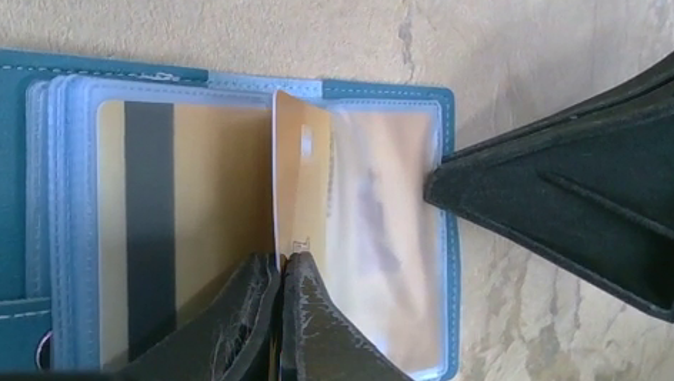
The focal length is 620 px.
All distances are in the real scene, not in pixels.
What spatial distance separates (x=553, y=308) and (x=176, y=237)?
19.4cm

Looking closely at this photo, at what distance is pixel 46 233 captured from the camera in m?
0.119

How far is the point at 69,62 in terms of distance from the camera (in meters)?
0.131

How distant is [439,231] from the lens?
0.213 m

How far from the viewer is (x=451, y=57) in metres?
0.221

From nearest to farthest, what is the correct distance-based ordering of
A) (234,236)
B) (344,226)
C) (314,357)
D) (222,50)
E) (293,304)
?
(314,357)
(293,304)
(234,236)
(222,50)
(344,226)

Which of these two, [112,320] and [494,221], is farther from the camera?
[494,221]

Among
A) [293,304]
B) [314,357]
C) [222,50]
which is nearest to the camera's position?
[314,357]

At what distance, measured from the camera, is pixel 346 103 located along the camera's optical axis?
18.6 cm

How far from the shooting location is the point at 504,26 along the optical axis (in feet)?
0.782

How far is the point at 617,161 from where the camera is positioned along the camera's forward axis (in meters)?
0.178

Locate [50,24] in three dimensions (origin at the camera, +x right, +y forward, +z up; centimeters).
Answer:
(-6.6, 13.7, 3.8)

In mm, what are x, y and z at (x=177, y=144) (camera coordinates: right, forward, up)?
(-34, 128, 10)

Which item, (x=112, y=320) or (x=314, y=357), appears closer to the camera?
(x=314, y=357)

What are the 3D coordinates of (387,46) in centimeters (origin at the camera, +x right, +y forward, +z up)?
(1.6, 20.1, 4.8)

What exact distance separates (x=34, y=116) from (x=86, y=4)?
1.47 inches

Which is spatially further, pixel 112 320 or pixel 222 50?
pixel 222 50

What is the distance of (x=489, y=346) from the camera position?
0.797ft

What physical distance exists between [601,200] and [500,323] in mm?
83

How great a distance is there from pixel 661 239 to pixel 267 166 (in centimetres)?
11.6

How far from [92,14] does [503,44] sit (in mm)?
157

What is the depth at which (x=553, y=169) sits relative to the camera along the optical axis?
0.185 metres

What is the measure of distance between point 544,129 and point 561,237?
3.4 centimetres
